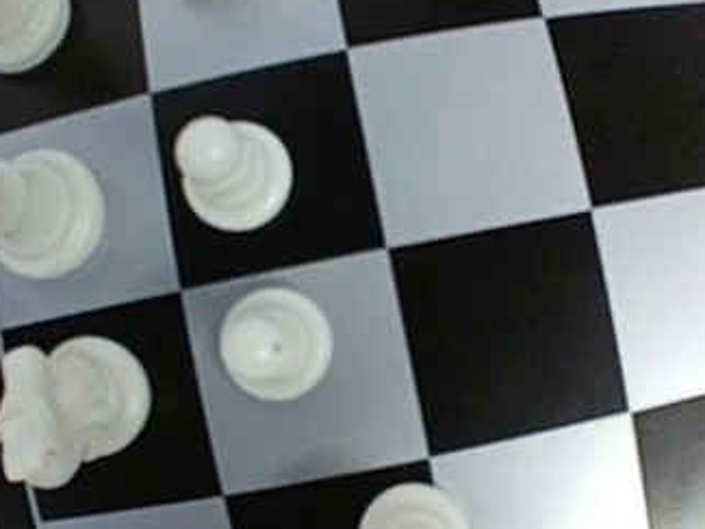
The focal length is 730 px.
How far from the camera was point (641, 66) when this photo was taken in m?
0.108

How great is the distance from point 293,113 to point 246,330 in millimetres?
34

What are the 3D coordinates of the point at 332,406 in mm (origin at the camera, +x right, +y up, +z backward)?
(-3, -21, -106)

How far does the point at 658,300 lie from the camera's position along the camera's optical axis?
0.105 metres

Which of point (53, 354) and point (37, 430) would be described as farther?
point (53, 354)

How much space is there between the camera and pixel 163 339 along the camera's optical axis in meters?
0.107

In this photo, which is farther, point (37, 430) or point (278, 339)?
point (278, 339)

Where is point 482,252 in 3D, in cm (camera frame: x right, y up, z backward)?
(1.9, 0.2, -10.6)

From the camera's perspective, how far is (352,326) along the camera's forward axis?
0.106m

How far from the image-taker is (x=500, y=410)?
10.4 centimetres

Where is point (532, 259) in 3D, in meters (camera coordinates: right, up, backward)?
(0.027, 0.001, -0.106)

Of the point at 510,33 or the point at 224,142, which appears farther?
the point at 510,33

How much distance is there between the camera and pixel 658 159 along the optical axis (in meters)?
0.106

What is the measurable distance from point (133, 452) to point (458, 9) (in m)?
0.085

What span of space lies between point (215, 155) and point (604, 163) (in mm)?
58

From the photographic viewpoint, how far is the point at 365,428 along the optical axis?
0.345ft

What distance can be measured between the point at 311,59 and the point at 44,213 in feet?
0.151

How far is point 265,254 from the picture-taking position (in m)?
0.108

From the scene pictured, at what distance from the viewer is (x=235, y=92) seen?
110mm

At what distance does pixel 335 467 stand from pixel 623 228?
0.185ft

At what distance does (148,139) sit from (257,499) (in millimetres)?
57
